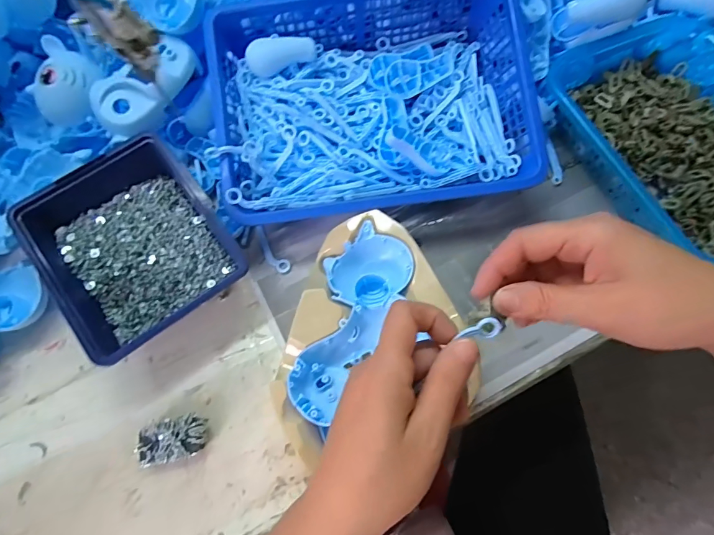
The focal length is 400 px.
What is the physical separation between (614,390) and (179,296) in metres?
1.08

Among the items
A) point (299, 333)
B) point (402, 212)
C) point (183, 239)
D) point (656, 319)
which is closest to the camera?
point (656, 319)

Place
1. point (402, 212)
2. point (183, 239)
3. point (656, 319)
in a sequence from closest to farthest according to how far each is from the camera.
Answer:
point (656, 319) < point (183, 239) < point (402, 212)

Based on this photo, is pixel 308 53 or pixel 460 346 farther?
pixel 308 53

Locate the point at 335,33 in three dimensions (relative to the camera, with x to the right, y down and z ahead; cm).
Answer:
(-2.2, -24.3, 41.2)

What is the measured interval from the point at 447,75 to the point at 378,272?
214 mm

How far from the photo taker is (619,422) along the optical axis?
3.323 feet

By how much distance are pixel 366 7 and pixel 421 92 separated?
9.8 cm

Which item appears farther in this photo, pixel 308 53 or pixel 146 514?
pixel 308 53

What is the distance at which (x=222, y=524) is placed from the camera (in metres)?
0.31

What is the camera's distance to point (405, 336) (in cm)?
21.9

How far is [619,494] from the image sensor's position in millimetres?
776

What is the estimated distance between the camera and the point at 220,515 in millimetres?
315

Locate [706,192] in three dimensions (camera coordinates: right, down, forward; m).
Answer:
(0.328, -0.071, 0.374)

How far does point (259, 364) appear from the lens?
0.35 metres

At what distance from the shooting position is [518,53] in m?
0.36

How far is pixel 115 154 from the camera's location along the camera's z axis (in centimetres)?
35.8

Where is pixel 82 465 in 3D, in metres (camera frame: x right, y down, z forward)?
(-0.229, 0.165, 0.331)

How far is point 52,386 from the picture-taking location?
1.198 feet

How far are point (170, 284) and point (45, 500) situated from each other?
196 millimetres

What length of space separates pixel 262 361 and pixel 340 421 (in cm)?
15.2

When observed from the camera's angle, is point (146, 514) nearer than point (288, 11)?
Yes

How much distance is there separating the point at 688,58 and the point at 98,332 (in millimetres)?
629
